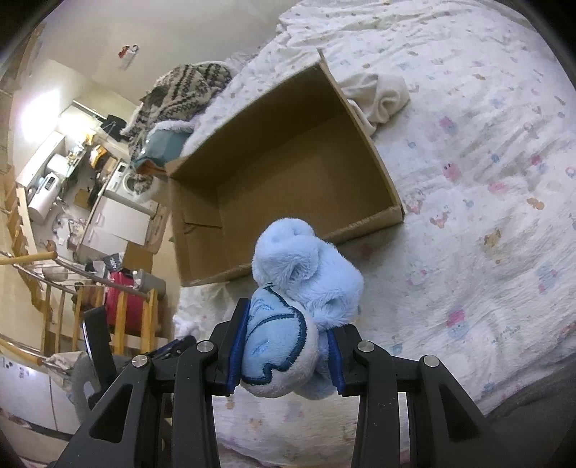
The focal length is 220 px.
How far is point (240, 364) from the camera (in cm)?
7.9
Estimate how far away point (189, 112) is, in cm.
67.6
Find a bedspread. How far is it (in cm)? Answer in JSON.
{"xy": [472, 283], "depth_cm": 14.3}
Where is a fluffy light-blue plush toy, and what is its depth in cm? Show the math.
Position in the image: (309, 293)
Opposite edges: (250, 305), (354, 315)
Size in the image = sqrt((354 - 250)^2 + (315 - 305)^2) = 104 px
Real size: about 5.0 cm
Depth = focal length * real size / size in the image = 220 * 5.0 / 104 = 10.6 cm
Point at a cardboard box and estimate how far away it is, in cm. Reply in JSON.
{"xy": [297, 155], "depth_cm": 30.5}
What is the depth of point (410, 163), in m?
0.23
